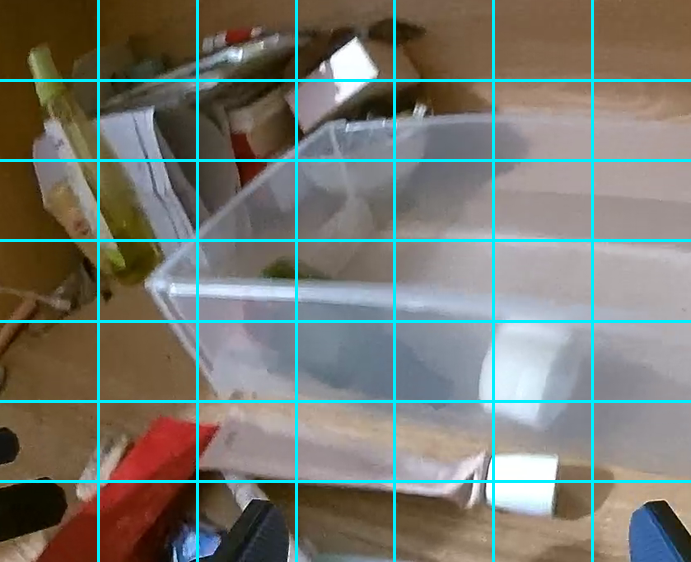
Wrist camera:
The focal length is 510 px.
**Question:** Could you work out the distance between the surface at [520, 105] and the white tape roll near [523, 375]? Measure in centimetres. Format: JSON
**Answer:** {"result_cm": 27.2}

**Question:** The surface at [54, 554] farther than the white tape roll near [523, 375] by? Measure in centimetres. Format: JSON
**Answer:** {"result_cm": 2.4}

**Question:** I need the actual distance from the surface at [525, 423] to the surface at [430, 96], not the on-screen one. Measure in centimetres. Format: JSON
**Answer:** {"result_cm": 29.6}

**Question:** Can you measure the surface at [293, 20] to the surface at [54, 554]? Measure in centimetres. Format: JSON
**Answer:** {"result_cm": 41.3}

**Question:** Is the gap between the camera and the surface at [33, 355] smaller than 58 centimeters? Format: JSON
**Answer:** {"result": true}

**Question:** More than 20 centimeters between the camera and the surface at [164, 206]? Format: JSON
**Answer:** {"result": true}

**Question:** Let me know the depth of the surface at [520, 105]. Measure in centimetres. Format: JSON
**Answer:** {"result_cm": 35.5}

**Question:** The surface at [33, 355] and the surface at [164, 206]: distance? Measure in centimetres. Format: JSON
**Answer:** {"result_cm": 18.6}

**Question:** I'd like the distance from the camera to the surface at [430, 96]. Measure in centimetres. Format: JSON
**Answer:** {"result_cm": 38.8}

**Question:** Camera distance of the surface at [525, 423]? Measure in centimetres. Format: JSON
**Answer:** {"result_cm": 17.0}

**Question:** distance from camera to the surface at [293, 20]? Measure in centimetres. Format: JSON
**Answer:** {"result_cm": 40.2}

